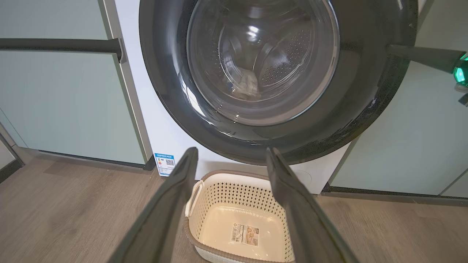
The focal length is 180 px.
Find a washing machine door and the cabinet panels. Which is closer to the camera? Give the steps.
Washing machine door: at (164, 91), depth: about 43.6 cm
Cabinet panels: at (62, 109), depth: about 54.4 cm
Comparison: 43.6 < 54.4
Closer to the camera: washing machine door
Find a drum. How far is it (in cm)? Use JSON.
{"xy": [285, 62], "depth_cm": 40.6}
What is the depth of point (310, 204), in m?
0.065
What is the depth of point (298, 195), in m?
0.070
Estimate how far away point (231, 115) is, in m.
0.476
